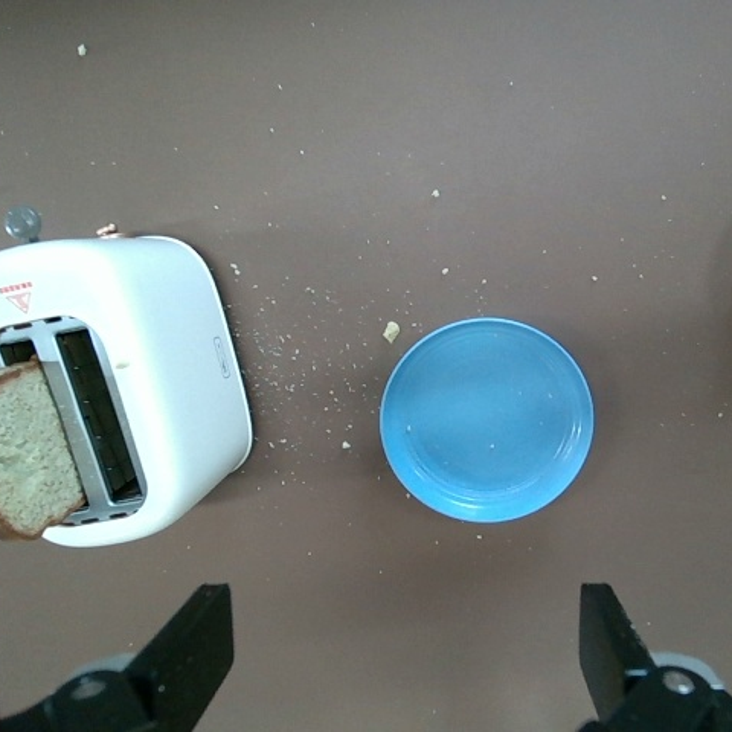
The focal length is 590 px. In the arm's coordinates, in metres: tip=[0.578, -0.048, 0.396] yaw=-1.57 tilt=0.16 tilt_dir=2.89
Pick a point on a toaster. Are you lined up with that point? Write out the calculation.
Toaster: at (121, 316)
Where the gripper would land: (451, 340)
Gap right in the picture ~ -0.219 m
Gap up in the picture ~ 0.046 m
Picture right, in the arm's axes = (cos(yaw), sin(yaw)) = (cos(-1.57), sin(-1.57)) = (0.001, -1.000)
Picture up, in the arm's axes = (-sin(yaw), cos(yaw)) = (1.000, 0.001)
Move = gap right * picture right + gap up * picture up = -0.219 * (0.001, -1.000) + 0.046 * (1.000, 0.001) = (0.046, 0.219) m
New position = tip + move = (0.578, -0.048) + (0.046, 0.219) = (0.624, 0.171) m
Length of the move = sqrt(0.046**2 + 0.219**2) = 0.224 m
Lined up (within 0.02 m)? 0.224 >= 0.02, so no
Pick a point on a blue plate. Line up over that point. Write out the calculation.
Blue plate: at (487, 415)
Where the gripper would land: (451, 340)
Gap right in the picture ~ 0.033 m
Gap up in the picture ~ -0.074 m
Picture right, in the arm's axes = (cos(yaw), sin(yaw)) = (cos(-1.57), sin(-1.57)) = (0.001, -1.000)
Picture up, in the arm's axes = (-sin(yaw), cos(yaw)) = (1.000, 0.001)
Move = gap right * picture right + gap up * picture up = 0.033 * (0.001, -1.000) + (-0.074) * (1.000, 0.001) = (-0.074, -0.033) m
New position = tip + move = (0.578, -0.048) + (-0.074, -0.033) = (0.504, -0.081) m
Length of the move = sqrt((-0.074)**2 + (-0.033)**2) = 0.081 m
Already lined up (within 0.02 m)? 0.081 >= 0.02, so no
